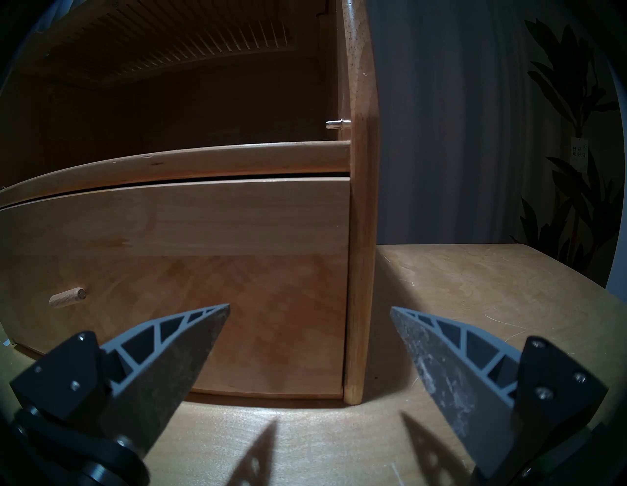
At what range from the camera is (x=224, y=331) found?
0.474 feet

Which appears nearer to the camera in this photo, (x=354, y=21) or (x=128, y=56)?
(x=354, y=21)

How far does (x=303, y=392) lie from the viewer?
160mm

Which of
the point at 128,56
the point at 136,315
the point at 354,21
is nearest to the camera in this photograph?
the point at 354,21

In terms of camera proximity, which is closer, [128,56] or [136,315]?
[136,315]

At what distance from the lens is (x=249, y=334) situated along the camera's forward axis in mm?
145

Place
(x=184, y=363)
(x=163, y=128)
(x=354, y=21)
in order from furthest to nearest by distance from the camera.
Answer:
(x=163, y=128) → (x=354, y=21) → (x=184, y=363)

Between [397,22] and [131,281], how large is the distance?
121.5 cm

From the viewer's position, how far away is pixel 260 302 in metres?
0.137

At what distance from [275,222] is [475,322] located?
25.0 centimetres

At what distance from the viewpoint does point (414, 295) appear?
0.978 ft

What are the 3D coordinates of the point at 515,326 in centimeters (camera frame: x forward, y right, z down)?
(22.3, 22.5, 9.4)

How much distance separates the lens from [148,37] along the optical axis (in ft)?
0.751

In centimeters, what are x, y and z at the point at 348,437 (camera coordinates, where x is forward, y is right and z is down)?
(13.6, 2.4, 12.6)

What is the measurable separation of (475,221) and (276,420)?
45.13 inches

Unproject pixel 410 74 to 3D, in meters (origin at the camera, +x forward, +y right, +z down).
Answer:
(0.853, 0.398, -0.657)

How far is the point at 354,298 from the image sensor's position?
0.436 ft

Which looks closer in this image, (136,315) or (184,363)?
(184,363)

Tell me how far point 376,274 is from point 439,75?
0.960m

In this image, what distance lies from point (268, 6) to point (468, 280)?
0.432 metres

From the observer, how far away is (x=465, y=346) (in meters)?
0.072

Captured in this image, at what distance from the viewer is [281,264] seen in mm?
129

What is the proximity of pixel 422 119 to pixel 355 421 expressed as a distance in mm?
1046
